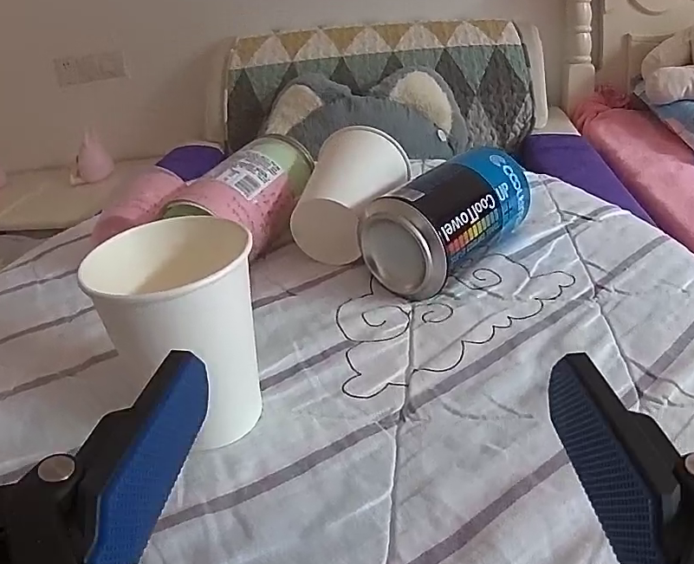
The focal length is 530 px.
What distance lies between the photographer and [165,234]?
0.23m

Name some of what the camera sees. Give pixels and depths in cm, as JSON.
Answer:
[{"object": "blue can", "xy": [445, 222], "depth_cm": 28.6}]

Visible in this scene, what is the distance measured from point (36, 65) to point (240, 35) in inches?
27.17

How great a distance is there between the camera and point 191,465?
21.7cm

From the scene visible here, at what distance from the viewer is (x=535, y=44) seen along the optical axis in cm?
102.3

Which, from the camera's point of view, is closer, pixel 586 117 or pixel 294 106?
pixel 294 106

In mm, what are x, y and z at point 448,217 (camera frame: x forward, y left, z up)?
(288, -55, 35)

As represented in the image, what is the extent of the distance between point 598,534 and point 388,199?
202mm

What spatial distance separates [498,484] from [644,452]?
12.7 cm

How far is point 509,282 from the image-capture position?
315mm

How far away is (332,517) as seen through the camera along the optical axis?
189 mm

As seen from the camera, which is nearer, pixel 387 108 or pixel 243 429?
pixel 243 429

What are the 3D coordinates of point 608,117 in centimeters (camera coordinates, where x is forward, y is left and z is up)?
(104.7, -58.2, 35.6)

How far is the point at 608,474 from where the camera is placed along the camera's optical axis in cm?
8.1

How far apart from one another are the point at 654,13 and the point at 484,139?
0.57 meters

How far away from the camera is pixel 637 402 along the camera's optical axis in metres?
0.21

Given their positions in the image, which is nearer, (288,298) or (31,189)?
(288,298)

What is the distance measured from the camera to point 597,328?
0.861 feet
